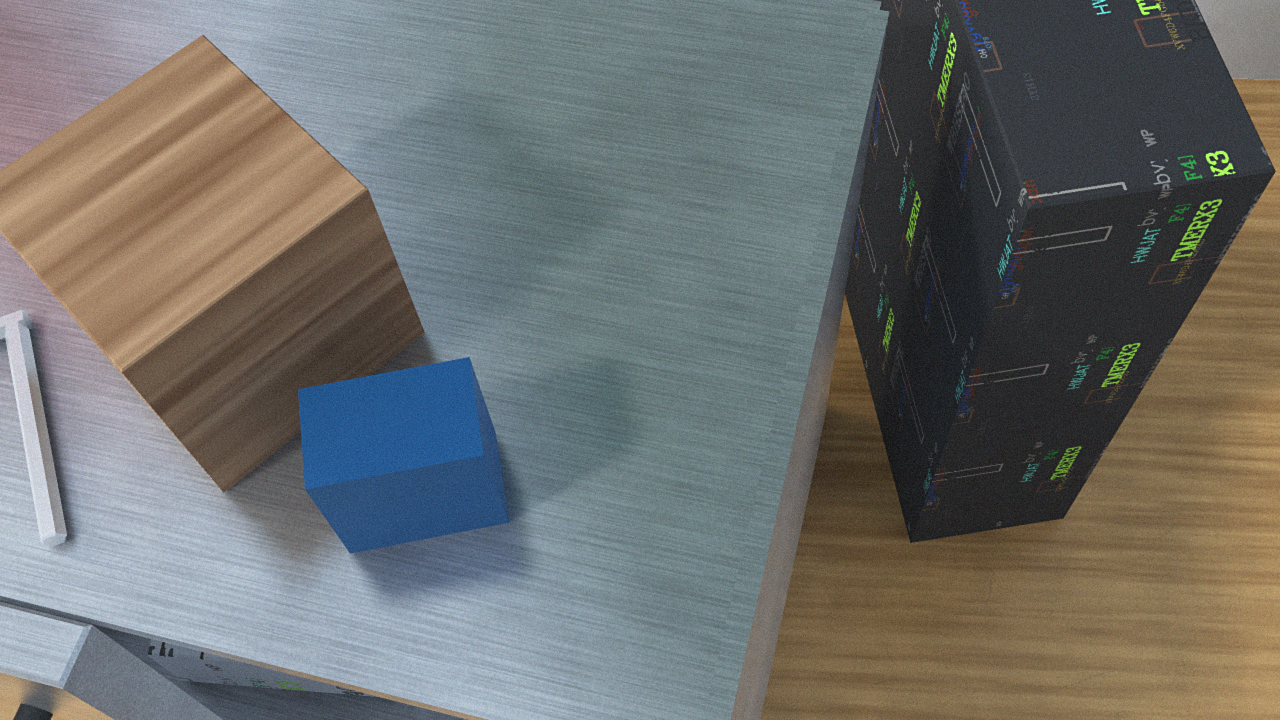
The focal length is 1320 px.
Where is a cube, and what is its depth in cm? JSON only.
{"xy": [210, 255], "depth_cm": 25.3}
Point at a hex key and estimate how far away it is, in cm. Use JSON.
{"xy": [34, 427], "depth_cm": 29.7}
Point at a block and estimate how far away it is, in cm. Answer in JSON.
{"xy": [402, 455], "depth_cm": 25.5}
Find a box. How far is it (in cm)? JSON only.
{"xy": [1035, 238], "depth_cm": 33.8}
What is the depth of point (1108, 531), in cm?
52.7
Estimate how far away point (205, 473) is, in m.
0.295
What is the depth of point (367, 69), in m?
0.348
